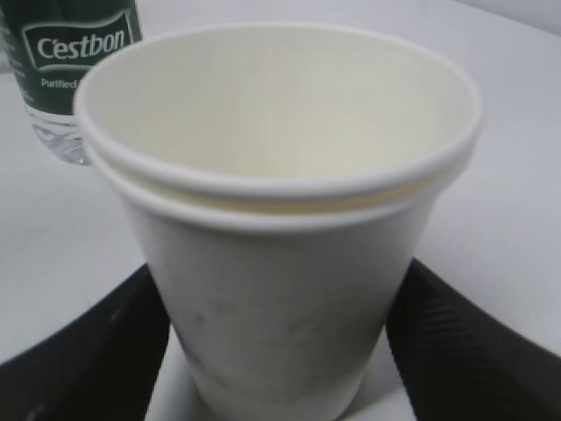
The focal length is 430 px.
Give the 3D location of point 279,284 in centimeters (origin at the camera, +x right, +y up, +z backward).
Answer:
(-0.1, -1.6, -7.5)

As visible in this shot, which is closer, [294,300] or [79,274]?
[294,300]

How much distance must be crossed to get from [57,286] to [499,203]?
19.3cm

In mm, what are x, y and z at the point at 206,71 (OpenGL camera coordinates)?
(-20, 33, -115)

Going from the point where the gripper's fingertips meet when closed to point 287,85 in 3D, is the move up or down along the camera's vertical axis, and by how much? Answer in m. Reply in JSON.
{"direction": "up", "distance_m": 0.057}

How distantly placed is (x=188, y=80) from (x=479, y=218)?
146 mm

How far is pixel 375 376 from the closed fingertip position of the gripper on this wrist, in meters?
0.047

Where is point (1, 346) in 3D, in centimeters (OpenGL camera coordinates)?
(-9.2, -5.0, -14.1)

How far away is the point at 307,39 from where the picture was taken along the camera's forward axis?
0.115m

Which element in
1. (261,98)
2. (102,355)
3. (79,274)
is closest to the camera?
(102,355)

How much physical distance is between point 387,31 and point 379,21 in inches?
1.28

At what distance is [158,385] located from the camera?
0.133 metres

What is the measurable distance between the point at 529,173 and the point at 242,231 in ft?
0.680

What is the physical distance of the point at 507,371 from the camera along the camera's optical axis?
2.70 inches

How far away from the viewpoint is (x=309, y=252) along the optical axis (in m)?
0.072

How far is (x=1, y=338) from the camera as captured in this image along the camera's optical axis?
0.144m

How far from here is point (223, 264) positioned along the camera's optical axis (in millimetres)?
73

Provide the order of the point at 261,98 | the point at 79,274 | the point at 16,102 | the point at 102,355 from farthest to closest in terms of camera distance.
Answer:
the point at 16,102
the point at 79,274
the point at 261,98
the point at 102,355

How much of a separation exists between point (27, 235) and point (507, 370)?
184 millimetres

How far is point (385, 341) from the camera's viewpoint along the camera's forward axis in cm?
14.7

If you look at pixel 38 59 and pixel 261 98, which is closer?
pixel 261 98

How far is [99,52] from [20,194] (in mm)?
77

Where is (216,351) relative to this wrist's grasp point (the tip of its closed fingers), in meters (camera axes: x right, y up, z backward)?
(-0.013, -0.009, 0.026)

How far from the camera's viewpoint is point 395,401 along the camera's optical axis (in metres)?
0.129

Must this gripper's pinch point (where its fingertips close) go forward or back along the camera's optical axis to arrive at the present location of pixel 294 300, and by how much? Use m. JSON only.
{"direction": "back", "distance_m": 0.043}

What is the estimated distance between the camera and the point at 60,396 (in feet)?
0.202
